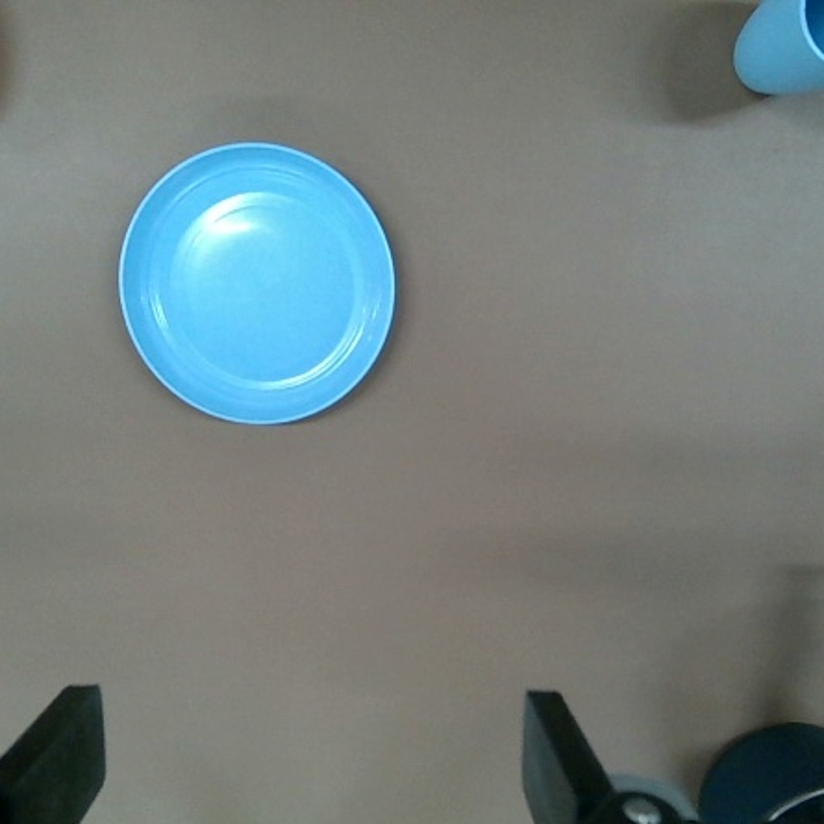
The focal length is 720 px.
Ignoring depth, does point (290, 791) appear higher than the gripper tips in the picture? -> no
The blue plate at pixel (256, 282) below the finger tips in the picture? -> no
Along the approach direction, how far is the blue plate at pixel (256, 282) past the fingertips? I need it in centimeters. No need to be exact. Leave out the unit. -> 39
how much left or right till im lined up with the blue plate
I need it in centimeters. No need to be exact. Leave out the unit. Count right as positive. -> -7
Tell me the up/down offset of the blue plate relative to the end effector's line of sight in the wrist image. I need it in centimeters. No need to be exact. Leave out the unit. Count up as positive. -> +14
